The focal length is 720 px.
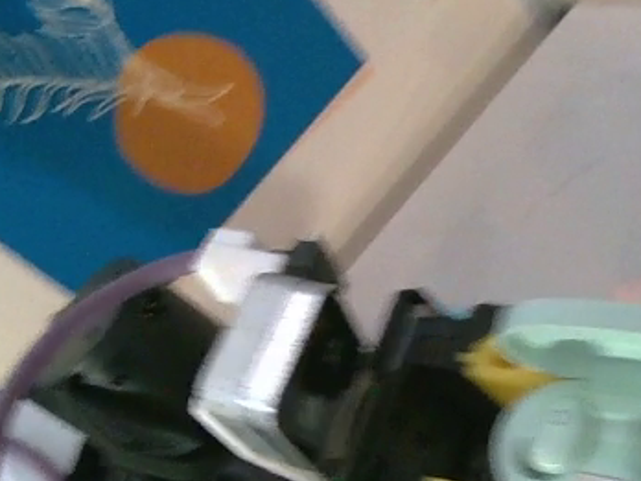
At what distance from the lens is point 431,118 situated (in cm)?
91.2

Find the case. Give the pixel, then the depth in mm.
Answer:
[614, 445], 179 mm

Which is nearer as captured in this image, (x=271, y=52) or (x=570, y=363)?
(x=570, y=363)

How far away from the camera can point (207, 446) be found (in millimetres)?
272

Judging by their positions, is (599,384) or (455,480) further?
(455,480)

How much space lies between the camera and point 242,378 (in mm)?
175

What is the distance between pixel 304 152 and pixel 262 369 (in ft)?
2.233

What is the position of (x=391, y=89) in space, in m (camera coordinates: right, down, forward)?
(0.085, -0.180, 0.875)

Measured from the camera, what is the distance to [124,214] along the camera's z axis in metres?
0.763

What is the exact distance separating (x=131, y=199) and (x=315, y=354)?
615 millimetres

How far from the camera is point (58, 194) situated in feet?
2.390

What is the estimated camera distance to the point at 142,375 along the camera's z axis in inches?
10.25

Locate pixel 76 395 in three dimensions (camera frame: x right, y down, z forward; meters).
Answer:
(-0.088, 0.056, 0.260)

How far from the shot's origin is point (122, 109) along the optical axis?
2.422ft

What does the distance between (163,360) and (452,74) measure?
727 millimetres

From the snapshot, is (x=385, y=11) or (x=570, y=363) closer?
(x=570, y=363)

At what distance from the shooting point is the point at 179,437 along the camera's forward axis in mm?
268
